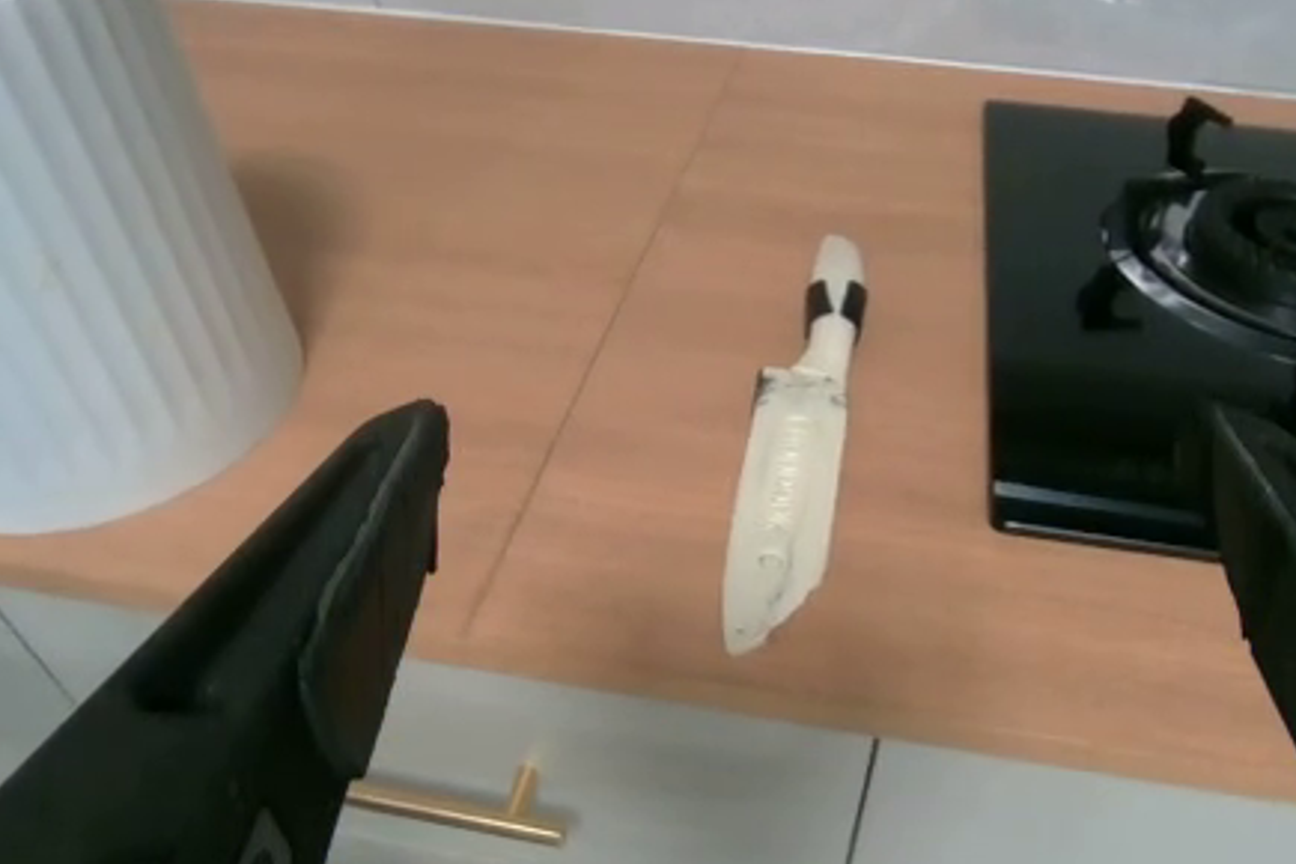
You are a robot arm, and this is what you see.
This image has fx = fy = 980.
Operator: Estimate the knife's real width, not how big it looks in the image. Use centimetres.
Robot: 4.0
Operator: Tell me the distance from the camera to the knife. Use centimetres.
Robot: 40.4
